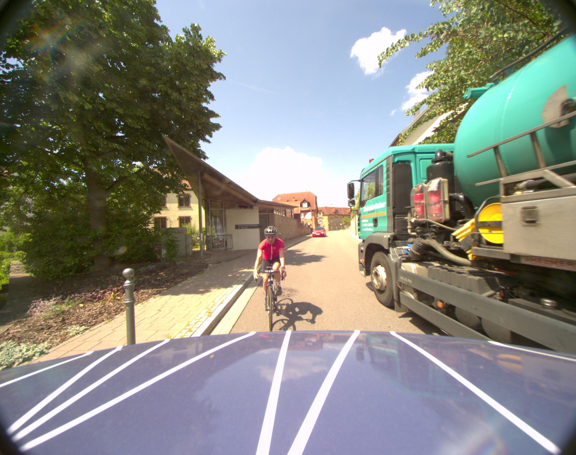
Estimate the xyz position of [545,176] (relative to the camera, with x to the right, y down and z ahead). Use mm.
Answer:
(2016, -420, 1591)

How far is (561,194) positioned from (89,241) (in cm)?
1122

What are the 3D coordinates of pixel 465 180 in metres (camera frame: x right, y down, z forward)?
(2.21, -0.61, 2.53)

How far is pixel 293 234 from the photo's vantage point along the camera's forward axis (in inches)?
1003

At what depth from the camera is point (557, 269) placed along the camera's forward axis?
1.40 meters

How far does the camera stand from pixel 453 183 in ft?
9.07

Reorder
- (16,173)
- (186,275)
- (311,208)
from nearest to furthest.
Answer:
(186,275)
(16,173)
(311,208)

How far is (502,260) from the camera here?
1.76 m

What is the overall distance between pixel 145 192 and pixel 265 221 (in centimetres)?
991

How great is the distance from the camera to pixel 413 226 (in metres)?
2.97

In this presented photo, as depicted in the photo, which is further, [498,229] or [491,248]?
[498,229]

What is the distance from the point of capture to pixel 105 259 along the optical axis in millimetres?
7899

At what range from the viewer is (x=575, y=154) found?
4.45 feet

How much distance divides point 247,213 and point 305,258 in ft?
20.3

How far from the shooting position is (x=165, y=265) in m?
8.42

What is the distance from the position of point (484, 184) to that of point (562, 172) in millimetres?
867

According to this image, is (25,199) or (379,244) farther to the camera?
(25,199)

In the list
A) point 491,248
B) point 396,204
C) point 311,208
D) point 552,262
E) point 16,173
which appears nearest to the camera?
point 552,262

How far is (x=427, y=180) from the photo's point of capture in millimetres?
2978

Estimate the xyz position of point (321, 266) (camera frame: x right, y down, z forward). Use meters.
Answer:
(1.32, 1.53, 8.39)

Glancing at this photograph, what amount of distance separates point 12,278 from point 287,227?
1864cm

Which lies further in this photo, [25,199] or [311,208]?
[311,208]

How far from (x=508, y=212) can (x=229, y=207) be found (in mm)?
16089
